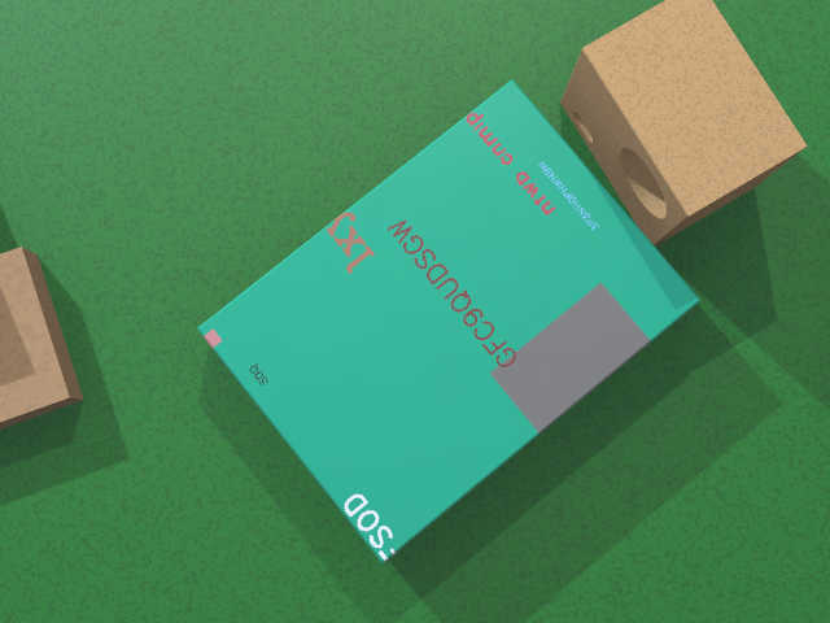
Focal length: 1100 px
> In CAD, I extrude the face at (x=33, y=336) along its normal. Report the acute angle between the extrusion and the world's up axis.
0°.
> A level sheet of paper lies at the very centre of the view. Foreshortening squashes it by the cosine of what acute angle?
7°.
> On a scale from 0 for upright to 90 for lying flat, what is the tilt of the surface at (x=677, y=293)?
90°.
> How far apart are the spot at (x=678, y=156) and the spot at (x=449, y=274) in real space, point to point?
101 mm.
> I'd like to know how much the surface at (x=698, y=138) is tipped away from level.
0°.
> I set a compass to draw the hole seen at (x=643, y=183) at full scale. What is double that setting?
33 mm.
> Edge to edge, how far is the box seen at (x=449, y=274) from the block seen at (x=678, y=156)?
7 mm.
